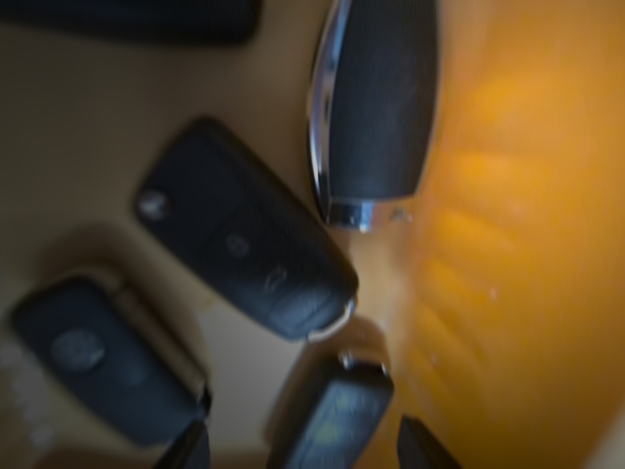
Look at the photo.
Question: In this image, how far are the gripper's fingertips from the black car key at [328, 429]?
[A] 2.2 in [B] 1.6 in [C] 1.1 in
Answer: C

